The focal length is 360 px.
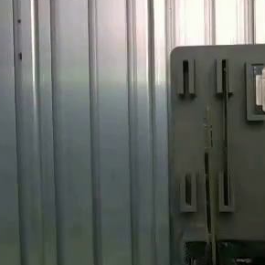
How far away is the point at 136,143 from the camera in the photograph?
0.367 meters

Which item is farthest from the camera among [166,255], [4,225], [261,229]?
[4,225]

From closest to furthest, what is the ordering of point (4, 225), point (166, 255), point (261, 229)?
1. point (261, 229)
2. point (166, 255)
3. point (4, 225)

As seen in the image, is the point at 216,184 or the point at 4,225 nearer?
the point at 216,184

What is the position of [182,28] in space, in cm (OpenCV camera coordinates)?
(5.0, -10.5, 36.0)

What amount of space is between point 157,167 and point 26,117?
14.6cm

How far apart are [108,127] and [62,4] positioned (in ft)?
0.444

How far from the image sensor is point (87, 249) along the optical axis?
37.4cm

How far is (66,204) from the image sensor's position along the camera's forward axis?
1.248ft

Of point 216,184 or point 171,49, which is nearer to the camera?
point 216,184

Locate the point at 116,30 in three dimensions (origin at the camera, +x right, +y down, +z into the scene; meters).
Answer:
(-0.015, -0.103, 0.374)

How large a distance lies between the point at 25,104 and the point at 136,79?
119mm

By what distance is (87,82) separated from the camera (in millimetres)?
379

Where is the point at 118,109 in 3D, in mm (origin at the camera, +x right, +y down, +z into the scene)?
(-13, -22, 371)

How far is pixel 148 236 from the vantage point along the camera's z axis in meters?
0.362

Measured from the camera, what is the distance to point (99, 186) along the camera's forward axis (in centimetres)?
37.3

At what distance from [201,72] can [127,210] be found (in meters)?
0.157

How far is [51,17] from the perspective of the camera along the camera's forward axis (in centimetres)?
39.0

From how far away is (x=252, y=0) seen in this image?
34.8 cm

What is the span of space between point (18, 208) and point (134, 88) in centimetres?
17.3

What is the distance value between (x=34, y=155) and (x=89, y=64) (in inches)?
4.30

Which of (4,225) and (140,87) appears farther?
(4,225)

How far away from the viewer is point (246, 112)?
1.110 ft
